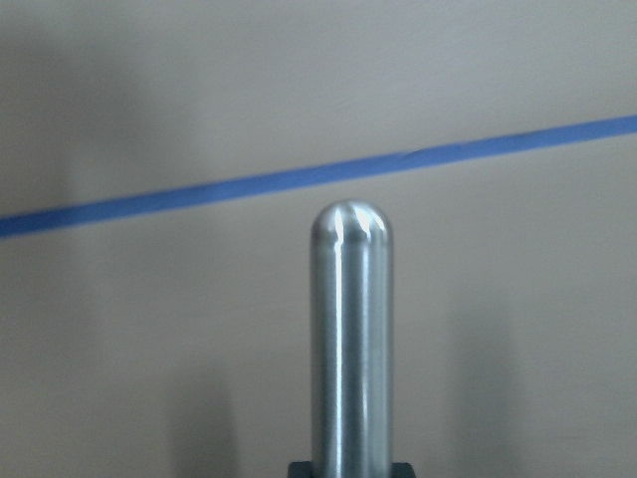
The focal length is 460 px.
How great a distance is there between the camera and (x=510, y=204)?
9.35 inches

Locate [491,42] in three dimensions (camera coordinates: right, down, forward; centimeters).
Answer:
(8.8, -10.1, 23.5)

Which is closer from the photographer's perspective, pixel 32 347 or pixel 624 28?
pixel 32 347

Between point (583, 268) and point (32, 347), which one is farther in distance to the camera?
point (583, 268)

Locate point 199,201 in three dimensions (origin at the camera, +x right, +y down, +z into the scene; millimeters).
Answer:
(-57, -19, 221)

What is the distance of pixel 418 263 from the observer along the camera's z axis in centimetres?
23.2

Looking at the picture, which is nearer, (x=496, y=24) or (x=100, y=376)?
(x=100, y=376)

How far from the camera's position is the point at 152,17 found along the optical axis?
0.714 feet

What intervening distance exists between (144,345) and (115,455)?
0.053 metres

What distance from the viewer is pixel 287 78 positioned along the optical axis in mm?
225

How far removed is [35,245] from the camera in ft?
0.699

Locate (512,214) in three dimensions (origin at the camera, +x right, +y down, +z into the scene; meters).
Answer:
(0.099, -0.014, 0.237)

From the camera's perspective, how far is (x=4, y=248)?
0.694 ft

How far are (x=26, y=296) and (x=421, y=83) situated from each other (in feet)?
0.703

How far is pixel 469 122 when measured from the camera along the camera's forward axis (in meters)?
0.235

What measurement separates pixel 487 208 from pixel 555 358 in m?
0.086

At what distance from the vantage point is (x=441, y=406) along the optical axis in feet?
0.765

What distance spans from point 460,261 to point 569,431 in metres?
0.107

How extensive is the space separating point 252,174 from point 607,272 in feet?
0.627

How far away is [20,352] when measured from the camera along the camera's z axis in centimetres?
21.1

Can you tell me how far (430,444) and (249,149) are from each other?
0.172 meters
